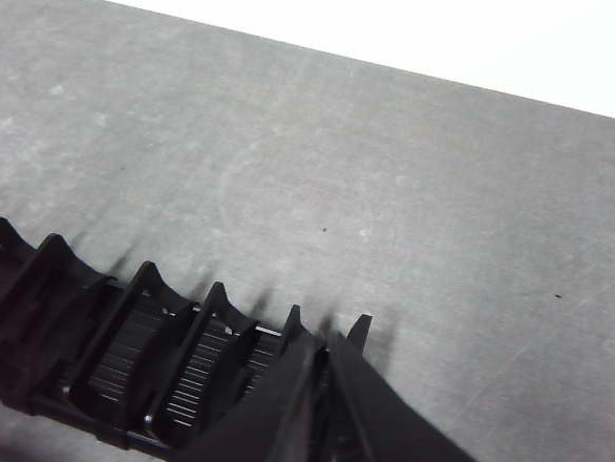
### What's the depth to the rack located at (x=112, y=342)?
Depth: 35.4 cm.

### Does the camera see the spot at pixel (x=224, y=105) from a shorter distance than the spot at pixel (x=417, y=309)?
Nope.

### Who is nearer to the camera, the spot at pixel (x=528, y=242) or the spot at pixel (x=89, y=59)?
Should be the spot at pixel (x=528, y=242).

